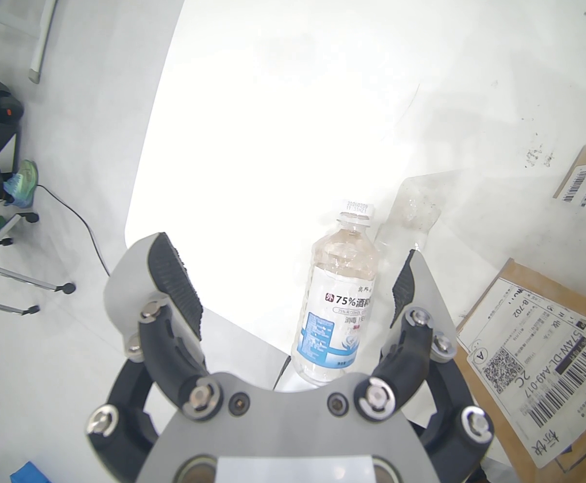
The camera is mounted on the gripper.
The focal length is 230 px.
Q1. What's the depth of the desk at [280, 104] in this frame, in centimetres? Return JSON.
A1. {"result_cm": 24.2}

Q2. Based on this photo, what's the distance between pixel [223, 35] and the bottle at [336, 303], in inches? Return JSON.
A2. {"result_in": 12.1}

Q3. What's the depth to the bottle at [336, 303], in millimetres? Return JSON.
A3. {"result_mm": 203}

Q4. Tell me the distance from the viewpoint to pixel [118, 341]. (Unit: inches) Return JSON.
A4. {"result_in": 48.9}

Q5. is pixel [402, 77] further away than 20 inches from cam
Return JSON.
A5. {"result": false}

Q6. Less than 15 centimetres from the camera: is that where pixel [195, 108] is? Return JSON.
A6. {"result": false}

